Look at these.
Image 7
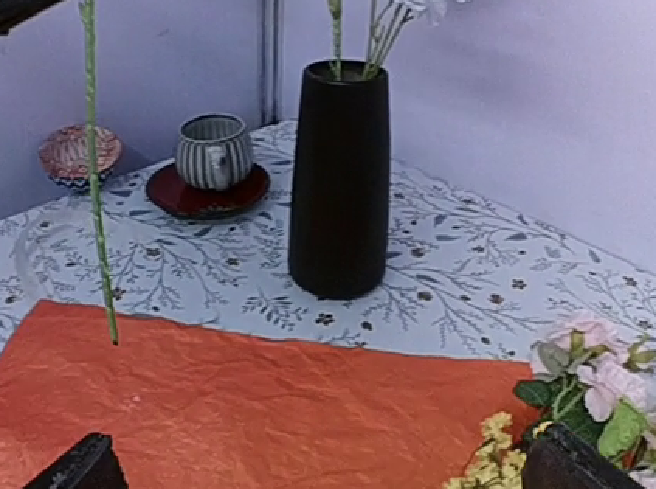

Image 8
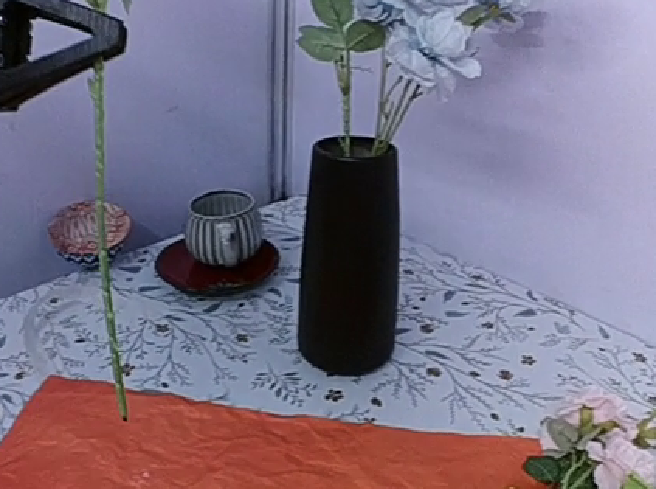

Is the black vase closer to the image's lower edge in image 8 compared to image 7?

yes

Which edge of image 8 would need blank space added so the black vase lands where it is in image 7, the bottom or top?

bottom

